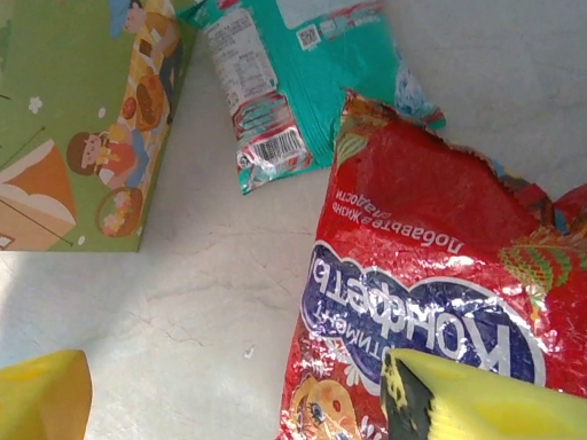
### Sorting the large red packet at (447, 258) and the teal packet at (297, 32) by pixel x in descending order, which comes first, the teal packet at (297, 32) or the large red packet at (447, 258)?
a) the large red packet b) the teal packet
a

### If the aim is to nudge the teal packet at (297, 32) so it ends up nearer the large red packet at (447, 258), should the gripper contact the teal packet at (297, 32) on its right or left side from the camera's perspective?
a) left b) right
a

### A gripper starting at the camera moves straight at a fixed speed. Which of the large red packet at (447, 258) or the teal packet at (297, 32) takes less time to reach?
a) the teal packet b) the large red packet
b

